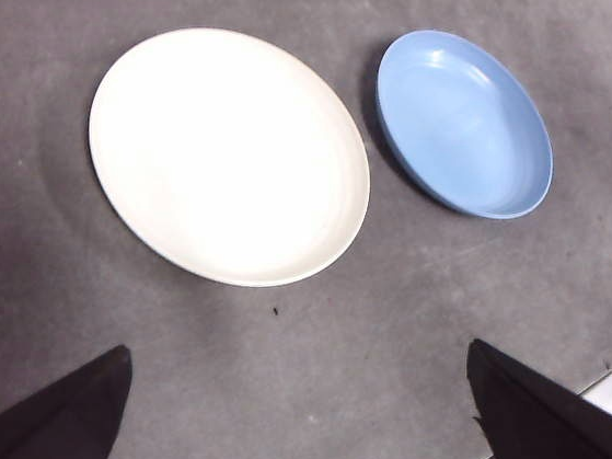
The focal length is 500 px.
Q: When the white plate near (229, 155) is moved to the blue plate near (464, 122), does it go right or left in the photo?
A: right
Q: Quick check: if the gripper pushes 200 millimeters straight ahead, do the fingertips stop short of the blue plate near (464, 122)?
A: yes
